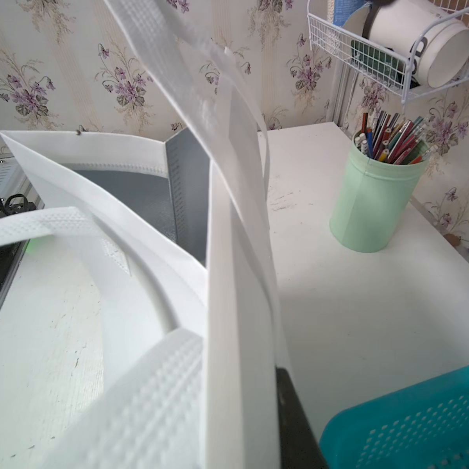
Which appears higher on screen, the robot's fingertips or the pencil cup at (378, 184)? The pencil cup at (378, 184).
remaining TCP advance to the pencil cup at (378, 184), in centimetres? About 27.9cm.
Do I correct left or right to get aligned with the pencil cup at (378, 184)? Right.
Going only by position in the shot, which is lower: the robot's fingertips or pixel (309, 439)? Pixel (309, 439).
